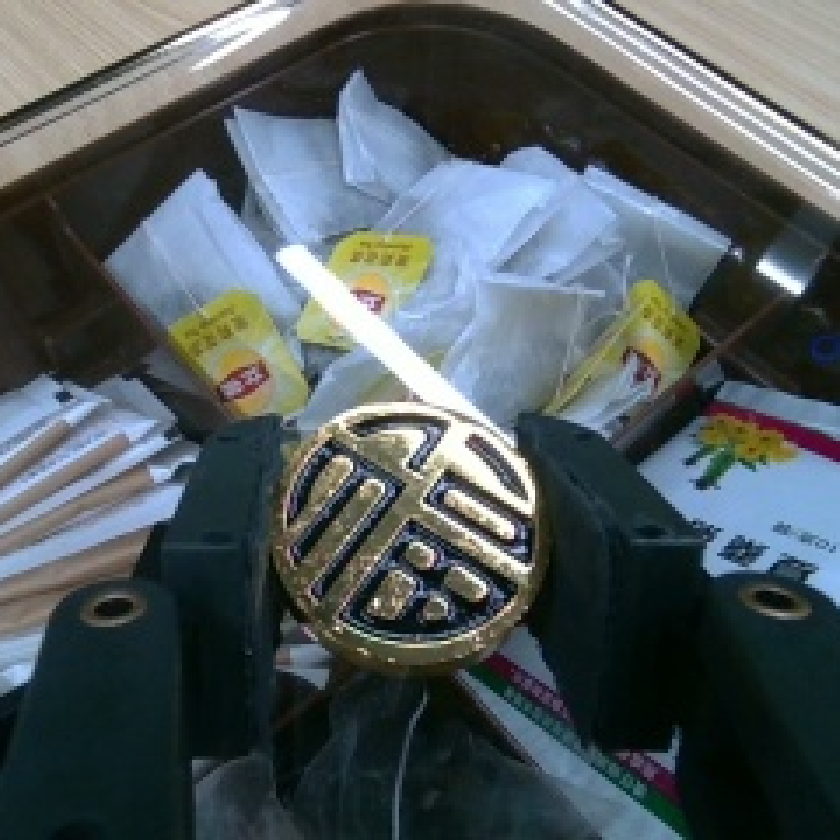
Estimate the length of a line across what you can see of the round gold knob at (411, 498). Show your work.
Physical span ≈ 3.1 cm
Edge pixels: (411, 404), (411, 666)
Span in pixels = 666 - 404 = 262 px
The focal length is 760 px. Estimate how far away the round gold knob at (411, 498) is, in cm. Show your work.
Distance from the camera = focal length · physical span / span in pixels = 760 · 3.1 / 262 = 9.0 cm
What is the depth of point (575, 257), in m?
0.174
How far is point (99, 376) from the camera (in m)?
0.207
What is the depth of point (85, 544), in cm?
14.7
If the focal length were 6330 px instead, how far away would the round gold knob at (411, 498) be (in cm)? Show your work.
Distance from the camera = focal length · physical span / span in pixels = 6330 · 3.1 / 262 = 74.9 cm
